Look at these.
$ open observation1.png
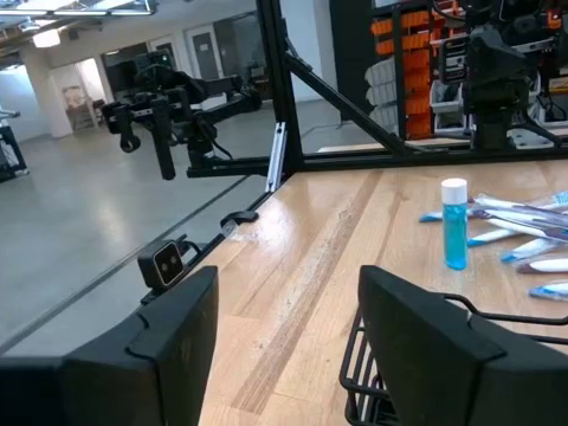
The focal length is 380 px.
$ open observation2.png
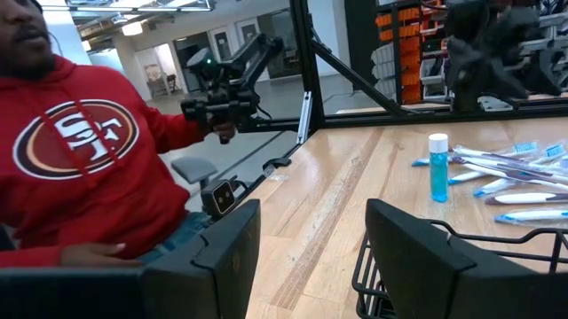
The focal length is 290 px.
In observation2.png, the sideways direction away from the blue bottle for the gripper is left.
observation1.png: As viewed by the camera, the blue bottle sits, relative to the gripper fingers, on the right.
